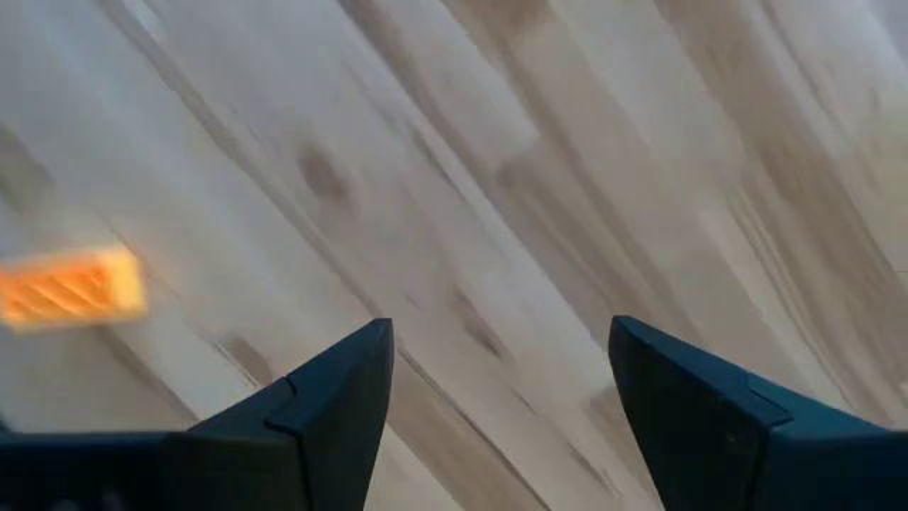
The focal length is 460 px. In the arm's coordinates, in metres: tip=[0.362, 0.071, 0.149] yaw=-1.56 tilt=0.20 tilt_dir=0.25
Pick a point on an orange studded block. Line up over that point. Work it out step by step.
Orange studded block: at (80, 288)
Spot straight below the gripper: (495, 245)
Gap right in the image: about -0.222 m
Gap up in the image: about -0.021 m
Image right, in the arm's axes = (cos(yaw), sin(yaw)) = (cos(-1.56), sin(-1.56)) = (0.011, -1.000)
Image up, in the arm's axes = (-sin(yaw), cos(yaw)) = (1.000, 0.011)
Move = gap right * image right + gap up * image up = -0.222 * (0.011, -1.000) + (-0.021) * (1.000, 0.011) = (-0.023, 0.222) m
Goal = tip + move = (0.362, 0.071) + (-0.023, 0.222) = (0.339, 0.293) m
Distance to move = sqrt((-0.023)^2 + 0.222^2) = 0.223 m
Lined up before the move (within 0.02 m)? 0.223 >= 0.02, so no
